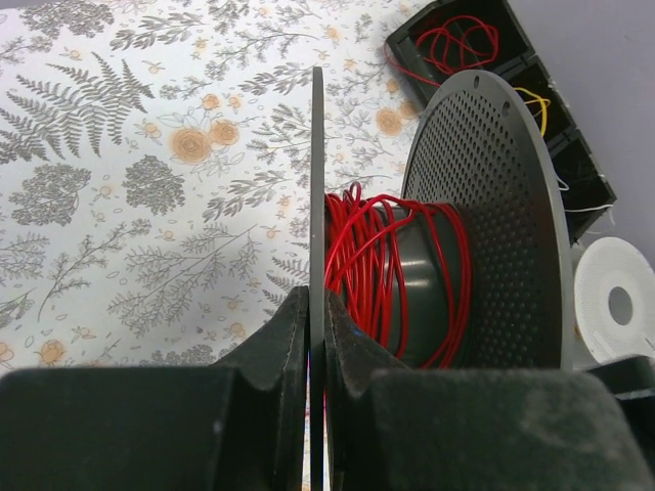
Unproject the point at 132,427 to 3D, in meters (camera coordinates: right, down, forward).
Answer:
(-0.014, 0.014, 0.030)

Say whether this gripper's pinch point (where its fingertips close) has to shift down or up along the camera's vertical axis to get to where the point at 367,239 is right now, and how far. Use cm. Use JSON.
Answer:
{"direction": "up", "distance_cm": 2.2}

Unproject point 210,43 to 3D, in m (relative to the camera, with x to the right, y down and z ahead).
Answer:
(-0.126, -0.236, 0.458)

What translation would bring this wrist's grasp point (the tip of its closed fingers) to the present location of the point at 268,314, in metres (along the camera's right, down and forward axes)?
(-0.054, 0.053, 0.286)

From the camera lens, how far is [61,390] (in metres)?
0.032

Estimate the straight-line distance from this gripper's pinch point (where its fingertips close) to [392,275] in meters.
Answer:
0.032

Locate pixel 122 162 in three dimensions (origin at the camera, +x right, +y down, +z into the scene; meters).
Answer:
(-0.198, -0.088, 0.401)

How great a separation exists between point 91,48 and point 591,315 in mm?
685

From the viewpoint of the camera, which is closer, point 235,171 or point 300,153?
point 235,171

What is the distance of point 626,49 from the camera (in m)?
0.533

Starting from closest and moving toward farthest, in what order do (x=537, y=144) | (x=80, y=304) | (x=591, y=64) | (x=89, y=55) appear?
(x=537, y=144) → (x=80, y=304) → (x=89, y=55) → (x=591, y=64)

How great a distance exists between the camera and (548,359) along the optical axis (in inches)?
4.25

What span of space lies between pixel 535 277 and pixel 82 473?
117 millimetres

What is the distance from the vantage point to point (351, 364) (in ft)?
0.260

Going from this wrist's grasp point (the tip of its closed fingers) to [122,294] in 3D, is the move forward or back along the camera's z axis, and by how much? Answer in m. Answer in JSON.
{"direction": "forward", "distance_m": 0.233}

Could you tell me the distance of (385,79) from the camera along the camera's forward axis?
1.799 feet

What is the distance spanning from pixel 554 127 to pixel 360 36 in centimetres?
30.8

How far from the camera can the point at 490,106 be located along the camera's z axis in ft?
0.479

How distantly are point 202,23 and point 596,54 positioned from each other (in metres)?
0.538

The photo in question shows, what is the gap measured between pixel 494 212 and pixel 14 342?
39.5 centimetres

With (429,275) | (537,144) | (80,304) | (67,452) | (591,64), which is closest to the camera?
(67,452)

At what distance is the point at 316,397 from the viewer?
9.7 cm

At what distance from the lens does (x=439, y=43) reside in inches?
23.05

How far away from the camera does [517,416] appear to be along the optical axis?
3.1 cm

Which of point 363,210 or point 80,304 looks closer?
point 363,210

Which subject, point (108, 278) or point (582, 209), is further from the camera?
point (582, 209)

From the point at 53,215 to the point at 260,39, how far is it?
0.306 m
